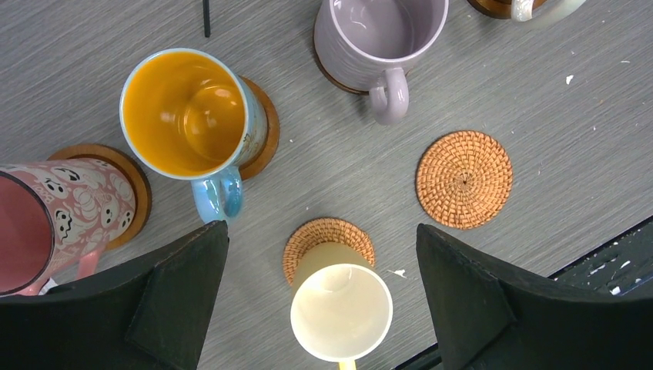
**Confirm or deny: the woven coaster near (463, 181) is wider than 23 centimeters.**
no

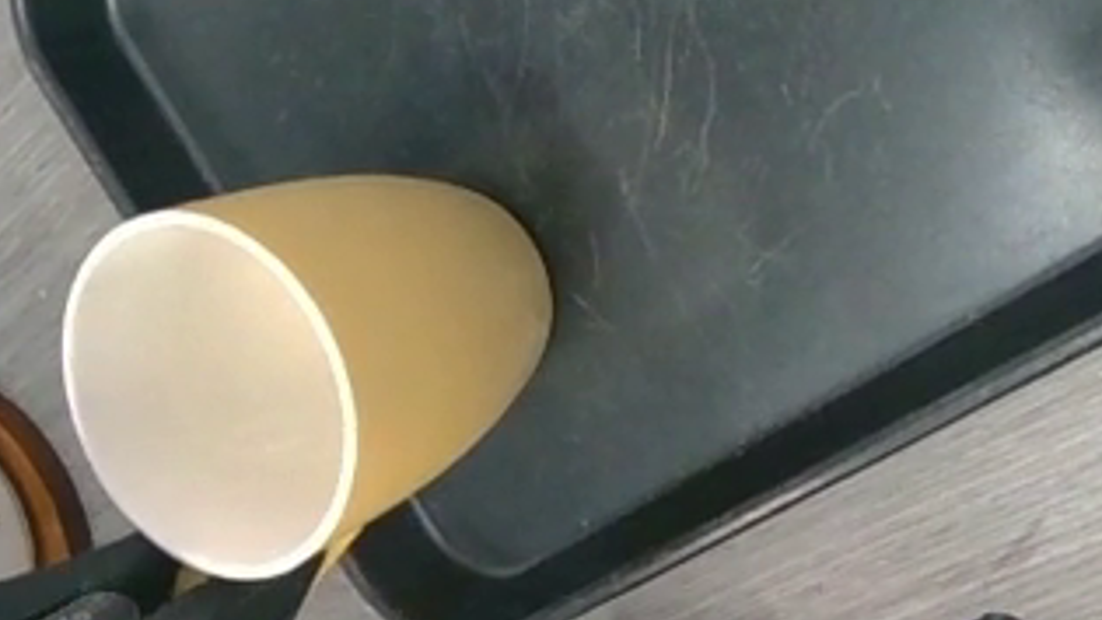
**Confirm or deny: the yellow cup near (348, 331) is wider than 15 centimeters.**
no

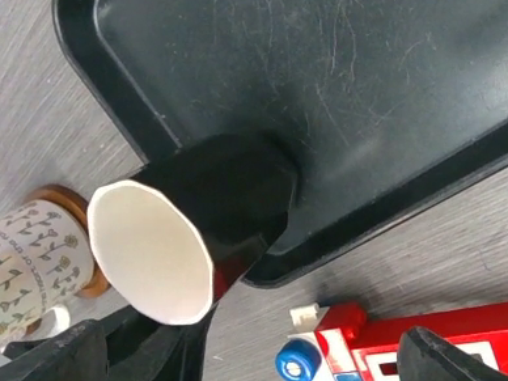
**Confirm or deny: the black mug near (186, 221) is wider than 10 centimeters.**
no

